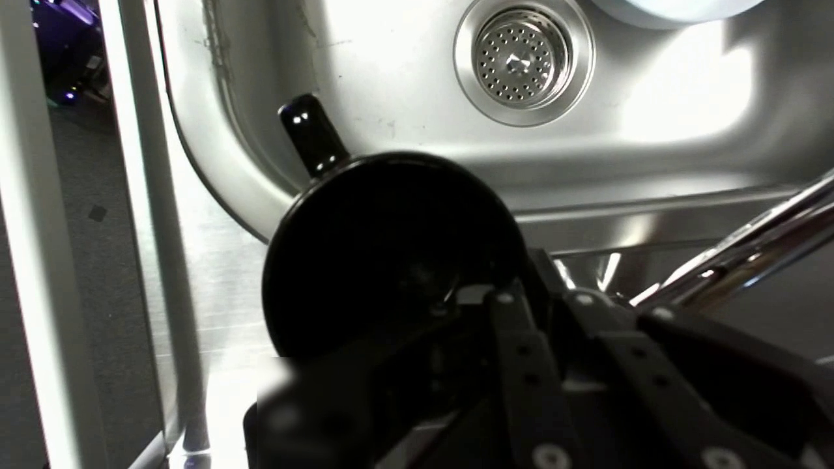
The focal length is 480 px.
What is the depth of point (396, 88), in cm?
41.0
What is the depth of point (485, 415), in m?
0.09
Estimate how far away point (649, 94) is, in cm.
42.4
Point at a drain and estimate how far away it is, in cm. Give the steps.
Position in the image: (525, 40)
Edges: (455, 63), (593, 63)
Apparent size = 593 - 455 = 138 px
Physical size ≈ 12.1 cm
Depth = focal length * physical size / apparent size = 480 * 12.1 / 138 = 42.1 cm
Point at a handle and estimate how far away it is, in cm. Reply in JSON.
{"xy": [316, 145], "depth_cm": 17.1}
